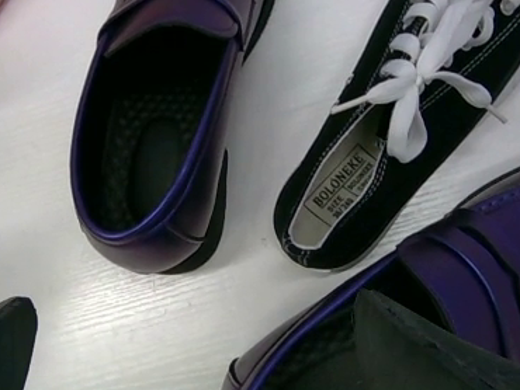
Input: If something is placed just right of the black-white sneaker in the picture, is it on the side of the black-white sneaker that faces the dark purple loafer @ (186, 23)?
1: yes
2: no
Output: 2
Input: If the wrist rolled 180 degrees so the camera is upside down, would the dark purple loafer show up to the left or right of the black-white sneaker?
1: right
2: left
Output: 1
